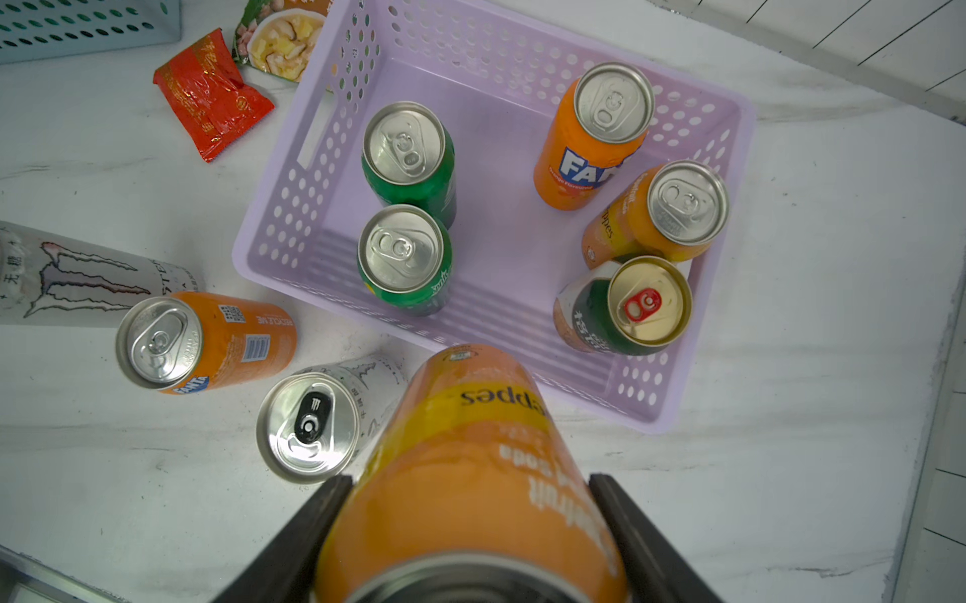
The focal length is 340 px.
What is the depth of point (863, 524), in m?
0.32
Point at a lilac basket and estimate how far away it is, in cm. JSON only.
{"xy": [464, 57], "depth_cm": 31.5}
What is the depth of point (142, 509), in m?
0.31
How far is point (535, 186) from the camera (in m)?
0.34
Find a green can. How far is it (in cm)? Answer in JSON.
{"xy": [407, 149], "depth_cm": 22.6}
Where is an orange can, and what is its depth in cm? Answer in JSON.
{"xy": [605, 111], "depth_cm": 22.9}
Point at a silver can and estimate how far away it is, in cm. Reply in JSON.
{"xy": [327, 409], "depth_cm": 18.0}
